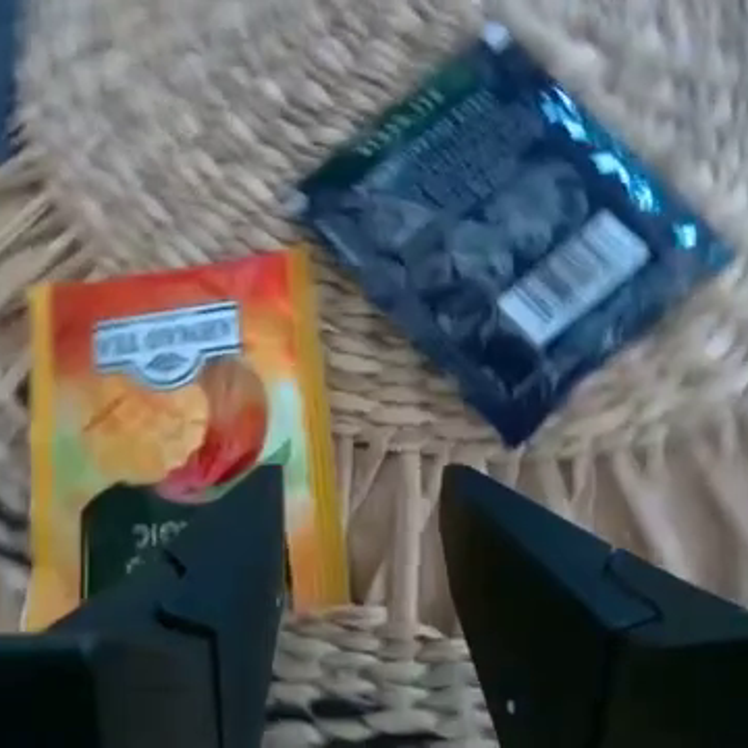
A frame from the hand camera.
* **the orange sachet @ [177, 406] relative offset (hand frame) (millimetres; count right and up and forward as positive):** [-36, 2, 31]
